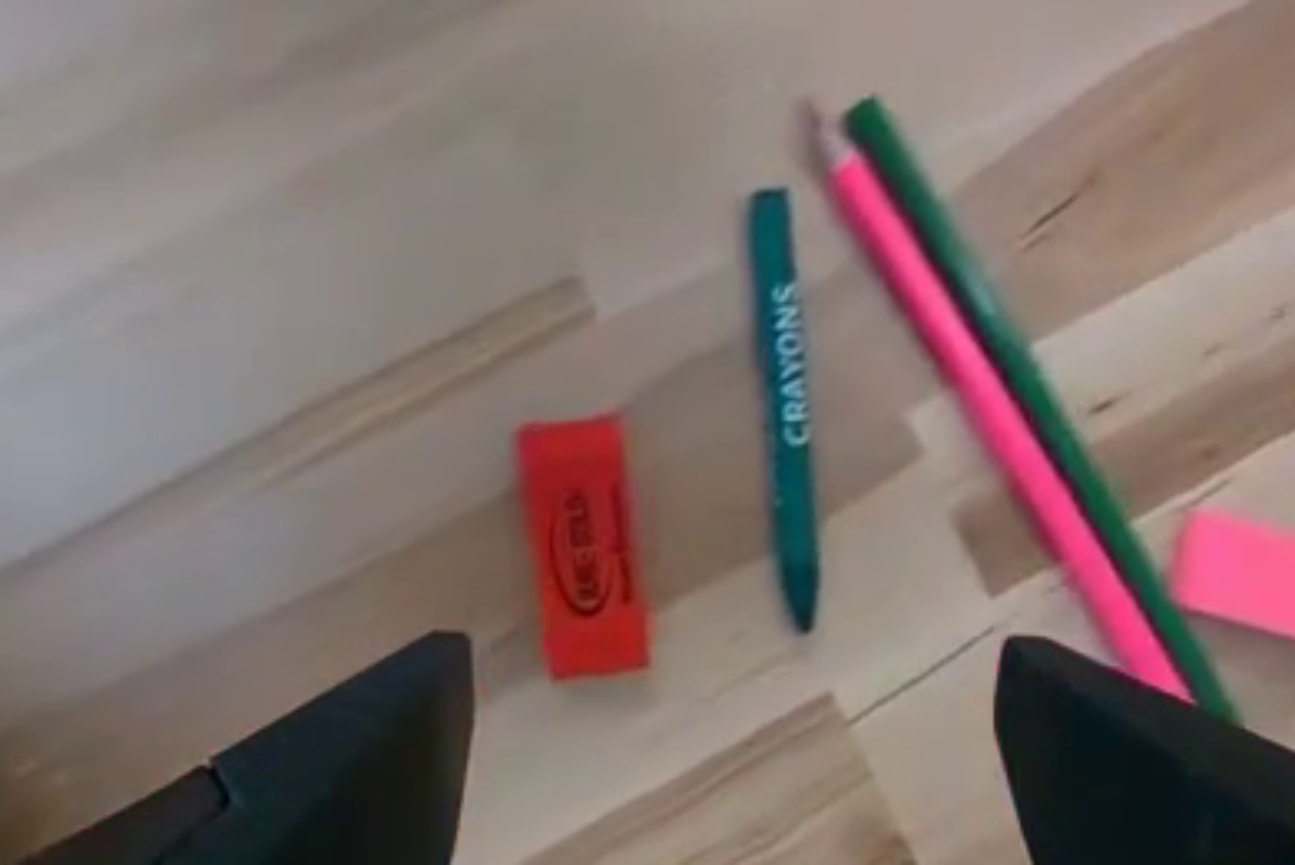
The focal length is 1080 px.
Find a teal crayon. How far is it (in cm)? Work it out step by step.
Location: (786, 399)
Edges: (768, 191), (803, 633)
Span in pixels = √((803 - 768)² + (633 - 191)²) = 443 px
Real span ≈ 9.0 cm
Depth = focal length · real span / span in pixels = 1080 · 9.0 / 443 = 21.9 cm
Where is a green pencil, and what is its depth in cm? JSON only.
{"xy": [1068, 442], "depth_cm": 22.7}
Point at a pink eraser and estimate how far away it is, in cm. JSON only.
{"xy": [1286, 588], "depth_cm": 23.6}
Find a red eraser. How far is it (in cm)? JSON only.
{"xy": [577, 548], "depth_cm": 21.2}
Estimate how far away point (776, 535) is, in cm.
22.0
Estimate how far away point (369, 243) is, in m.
0.21
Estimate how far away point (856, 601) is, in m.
0.23
